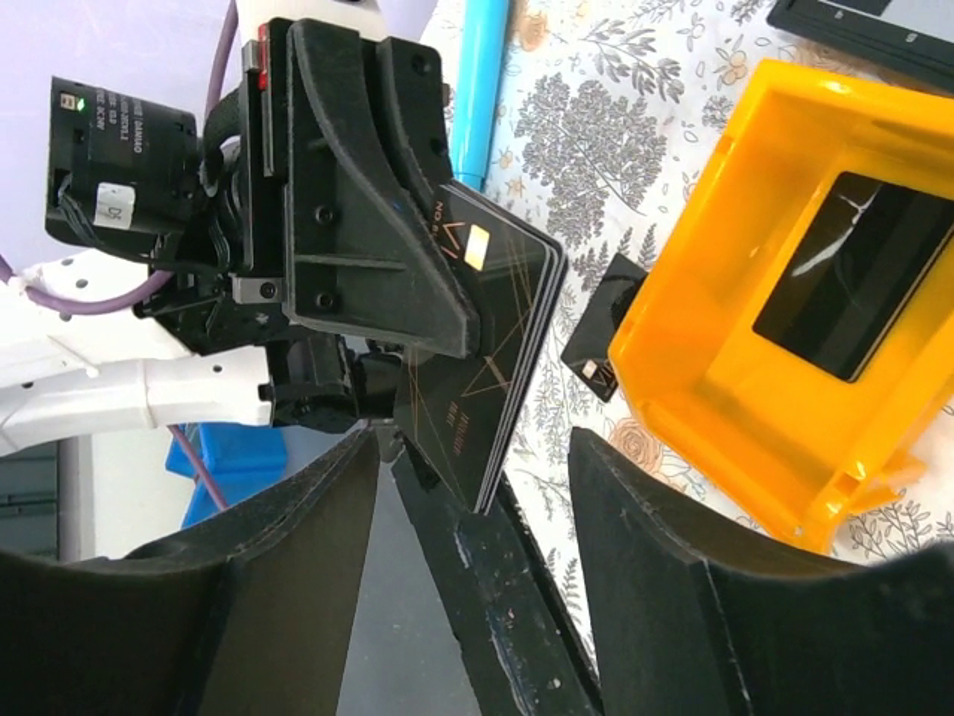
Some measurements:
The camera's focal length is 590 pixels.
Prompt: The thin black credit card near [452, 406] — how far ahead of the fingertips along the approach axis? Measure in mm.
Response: Around 25 millimetres forward.

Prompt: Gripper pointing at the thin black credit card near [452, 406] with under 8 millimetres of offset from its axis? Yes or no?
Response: no

